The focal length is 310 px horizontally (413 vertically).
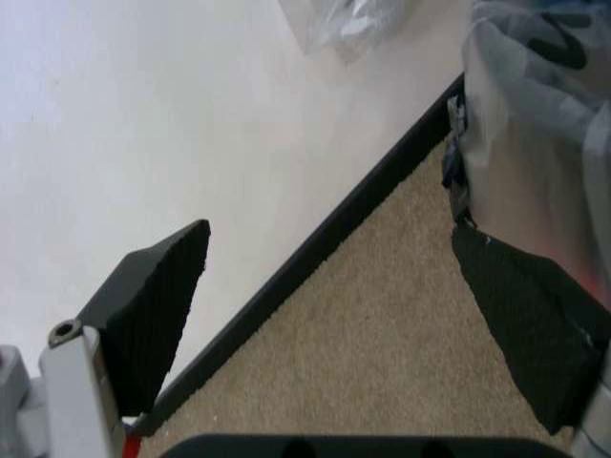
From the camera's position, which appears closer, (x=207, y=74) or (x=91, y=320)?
(x=91, y=320)

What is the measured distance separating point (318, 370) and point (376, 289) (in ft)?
0.402

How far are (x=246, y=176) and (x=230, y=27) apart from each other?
138mm

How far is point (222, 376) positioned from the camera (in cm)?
57.2

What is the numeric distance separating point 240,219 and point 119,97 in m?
0.184

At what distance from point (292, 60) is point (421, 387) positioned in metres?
0.323

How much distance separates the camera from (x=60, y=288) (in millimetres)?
419

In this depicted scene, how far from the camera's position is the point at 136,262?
0.090 m

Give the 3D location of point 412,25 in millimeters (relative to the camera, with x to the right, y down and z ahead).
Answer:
(134, -190, 381)

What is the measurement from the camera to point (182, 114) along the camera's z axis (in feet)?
1.170

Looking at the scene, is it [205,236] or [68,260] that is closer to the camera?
[205,236]

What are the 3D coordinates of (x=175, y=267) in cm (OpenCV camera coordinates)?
(-4.0, 0.9, 9.7)

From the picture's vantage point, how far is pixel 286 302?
0.541 metres

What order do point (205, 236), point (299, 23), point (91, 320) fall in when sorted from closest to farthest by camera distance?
point (91, 320)
point (205, 236)
point (299, 23)

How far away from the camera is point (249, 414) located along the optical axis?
500mm

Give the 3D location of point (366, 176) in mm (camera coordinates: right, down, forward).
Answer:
(94, -62, 470)

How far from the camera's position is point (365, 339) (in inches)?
16.84

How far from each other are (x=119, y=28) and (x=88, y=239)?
8.21 inches

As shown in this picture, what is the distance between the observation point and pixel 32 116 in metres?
0.317

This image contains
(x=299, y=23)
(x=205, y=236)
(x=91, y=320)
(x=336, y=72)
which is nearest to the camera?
(x=91, y=320)

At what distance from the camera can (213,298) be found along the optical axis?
0.506 m

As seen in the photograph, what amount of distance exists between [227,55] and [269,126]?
0.080 m

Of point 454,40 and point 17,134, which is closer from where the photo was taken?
point 17,134
